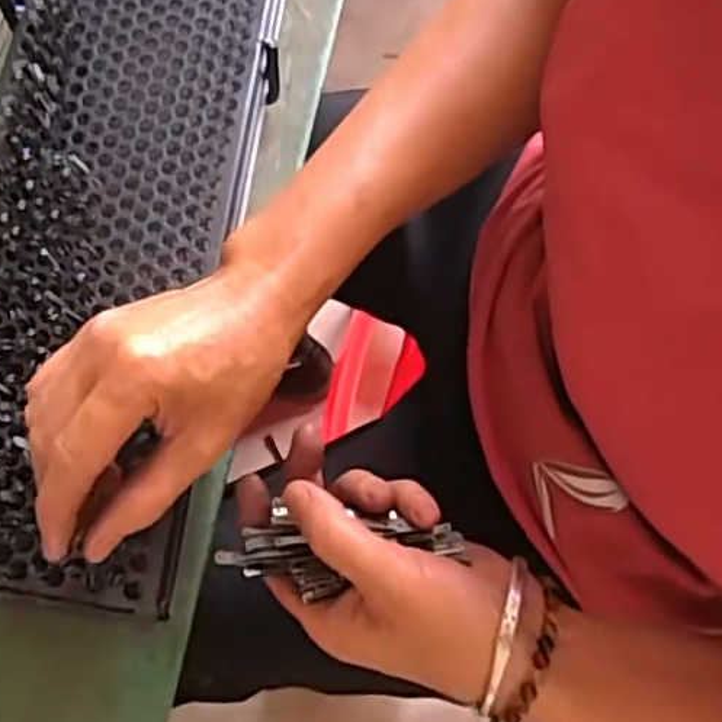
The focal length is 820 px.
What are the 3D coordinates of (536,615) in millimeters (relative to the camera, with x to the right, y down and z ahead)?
(65, 94, 343)

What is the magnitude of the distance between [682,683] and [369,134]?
250 millimetres

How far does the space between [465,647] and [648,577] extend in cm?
13.1

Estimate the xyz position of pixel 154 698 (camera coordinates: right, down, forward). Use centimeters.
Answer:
(-10.5, 16.5, 42.7)

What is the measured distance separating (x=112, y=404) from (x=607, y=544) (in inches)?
10.12

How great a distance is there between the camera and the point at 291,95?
0.51 metres

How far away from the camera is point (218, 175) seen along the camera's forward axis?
426 mm

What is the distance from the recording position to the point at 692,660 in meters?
0.36

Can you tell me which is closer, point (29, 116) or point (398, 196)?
point (398, 196)

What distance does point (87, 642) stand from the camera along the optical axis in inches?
16.62

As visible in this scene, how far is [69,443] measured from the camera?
288 millimetres

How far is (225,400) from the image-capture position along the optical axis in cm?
31.6

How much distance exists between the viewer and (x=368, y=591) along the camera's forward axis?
34.3 centimetres

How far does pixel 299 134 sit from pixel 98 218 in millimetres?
155

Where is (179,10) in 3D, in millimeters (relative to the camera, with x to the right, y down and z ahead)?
(-105, -202, 442)

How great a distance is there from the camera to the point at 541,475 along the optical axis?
440 mm

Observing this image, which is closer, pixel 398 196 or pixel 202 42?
pixel 398 196

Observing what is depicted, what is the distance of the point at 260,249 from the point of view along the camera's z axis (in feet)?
1.12

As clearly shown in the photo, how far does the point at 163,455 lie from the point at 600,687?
184mm

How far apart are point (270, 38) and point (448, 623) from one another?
319mm
